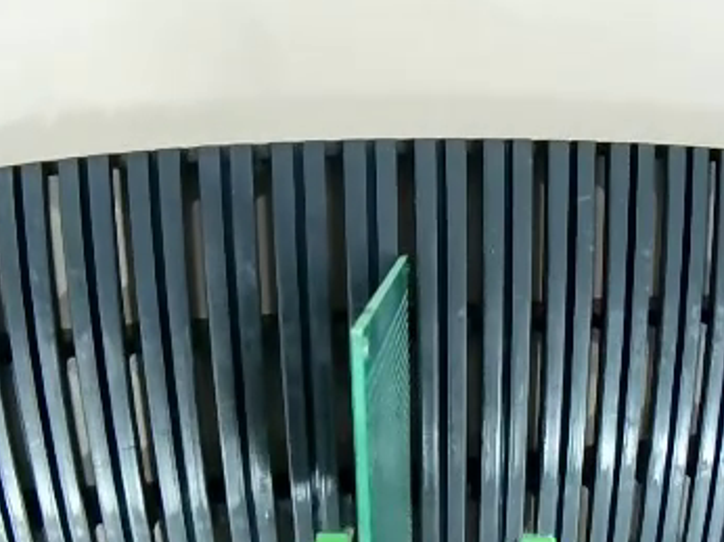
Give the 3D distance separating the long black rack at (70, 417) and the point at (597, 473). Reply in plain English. Going straight from the long black rack at (70, 417) to the point at (597, 473) covers 5.3 inches.
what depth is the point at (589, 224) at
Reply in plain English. The point at (589, 224) is at a depth of 6.9 inches.
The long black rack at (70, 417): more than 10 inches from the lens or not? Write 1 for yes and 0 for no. 0
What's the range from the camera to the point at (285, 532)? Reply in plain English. The point at (285, 532) is at a depth of 7.1 inches.
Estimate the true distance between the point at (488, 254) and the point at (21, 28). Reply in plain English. Taking depth into account, the point at (488, 254) and the point at (21, 28) are 5.1 inches apart.
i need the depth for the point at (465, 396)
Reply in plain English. The camera is separated from the point at (465, 396) by 7.0 inches.
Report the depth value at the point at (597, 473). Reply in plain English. The point at (597, 473) appears at a camera distance of 7.3 inches.
